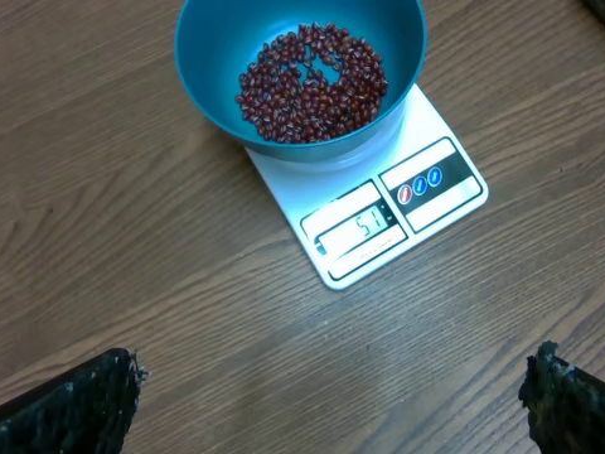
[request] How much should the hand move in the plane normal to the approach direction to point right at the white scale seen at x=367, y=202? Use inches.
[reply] right 0.9 inches, then down 2.1 inches
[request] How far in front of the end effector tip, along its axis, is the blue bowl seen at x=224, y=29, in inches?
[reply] approx. 10.8 inches
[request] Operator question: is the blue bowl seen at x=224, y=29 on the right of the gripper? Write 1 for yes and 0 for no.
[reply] 0
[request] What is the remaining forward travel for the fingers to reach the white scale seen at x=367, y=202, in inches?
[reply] approx. 9.0 inches
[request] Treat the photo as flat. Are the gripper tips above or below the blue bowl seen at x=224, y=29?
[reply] below
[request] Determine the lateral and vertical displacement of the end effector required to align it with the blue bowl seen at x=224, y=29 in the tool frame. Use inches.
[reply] left 3.4 inches, then up 2.8 inches
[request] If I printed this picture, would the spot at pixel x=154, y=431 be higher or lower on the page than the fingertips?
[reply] lower
